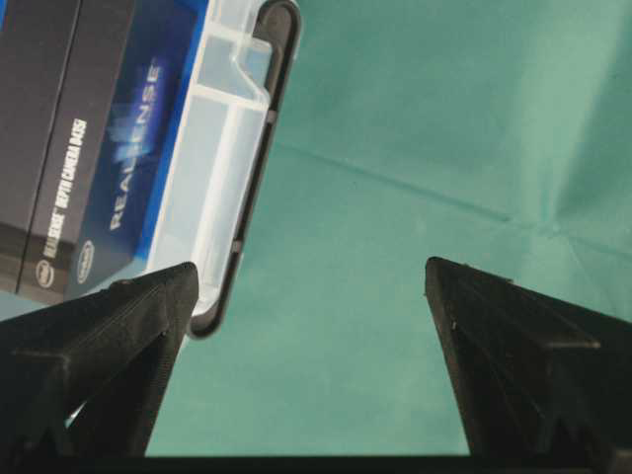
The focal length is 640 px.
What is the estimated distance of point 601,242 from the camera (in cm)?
37.8

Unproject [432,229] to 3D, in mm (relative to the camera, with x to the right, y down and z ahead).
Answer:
(72, -10, 387)

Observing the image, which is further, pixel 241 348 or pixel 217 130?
pixel 241 348

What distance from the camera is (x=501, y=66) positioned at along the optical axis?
1.193 feet

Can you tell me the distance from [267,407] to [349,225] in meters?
0.132

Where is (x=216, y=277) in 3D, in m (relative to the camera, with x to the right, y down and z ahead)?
(-0.036, 0.012, 0.241)

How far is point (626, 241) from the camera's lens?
37.6 cm

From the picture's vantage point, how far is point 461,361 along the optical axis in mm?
135

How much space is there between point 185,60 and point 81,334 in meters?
0.256

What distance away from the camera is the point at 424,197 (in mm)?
383

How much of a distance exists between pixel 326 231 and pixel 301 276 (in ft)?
0.108

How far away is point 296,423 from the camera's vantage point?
1.379 ft

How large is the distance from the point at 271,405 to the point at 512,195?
0.661 ft

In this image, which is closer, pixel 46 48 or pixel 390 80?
pixel 46 48

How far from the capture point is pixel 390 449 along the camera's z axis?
16.43 inches

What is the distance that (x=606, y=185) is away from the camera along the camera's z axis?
371 mm

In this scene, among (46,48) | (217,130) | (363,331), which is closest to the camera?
(217,130)

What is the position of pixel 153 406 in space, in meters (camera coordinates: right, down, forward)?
(-0.033, 0.034, 0.135)

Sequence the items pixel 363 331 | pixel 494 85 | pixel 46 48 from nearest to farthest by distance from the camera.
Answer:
pixel 46 48, pixel 494 85, pixel 363 331

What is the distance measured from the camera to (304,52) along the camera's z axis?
14.71 inches

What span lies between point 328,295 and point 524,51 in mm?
183

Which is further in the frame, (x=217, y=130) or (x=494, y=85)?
(x=494, y=85)

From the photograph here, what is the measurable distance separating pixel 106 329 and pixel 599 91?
335 millimetres
